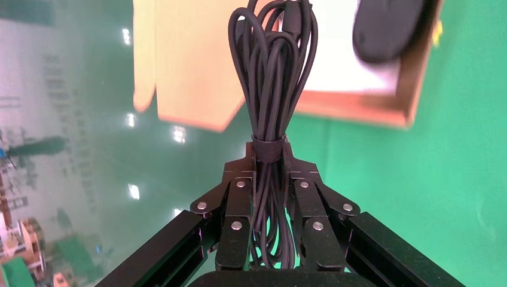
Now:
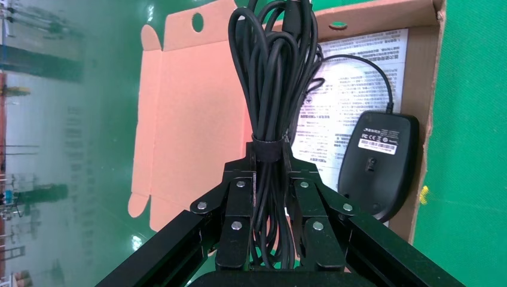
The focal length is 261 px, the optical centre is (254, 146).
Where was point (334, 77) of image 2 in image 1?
out of view
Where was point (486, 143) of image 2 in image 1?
out of view
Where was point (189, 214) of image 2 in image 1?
on the gripper
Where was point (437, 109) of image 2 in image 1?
out of view
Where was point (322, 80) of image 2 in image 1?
out of view
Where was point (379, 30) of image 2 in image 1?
out of view
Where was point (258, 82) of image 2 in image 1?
on the gripper
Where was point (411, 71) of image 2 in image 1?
out of view
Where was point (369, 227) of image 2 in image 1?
on the gripper
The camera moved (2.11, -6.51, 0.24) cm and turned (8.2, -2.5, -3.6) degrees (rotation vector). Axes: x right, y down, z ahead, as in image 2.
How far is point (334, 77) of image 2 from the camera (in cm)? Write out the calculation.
Match in image 1: out of view, so can't triangulate
Estimated depth ~ 26.6 cm
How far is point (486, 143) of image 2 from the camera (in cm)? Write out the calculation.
Match in image 1: out of view, so can't triangulate
Estimated depth ~ 19.5 cm
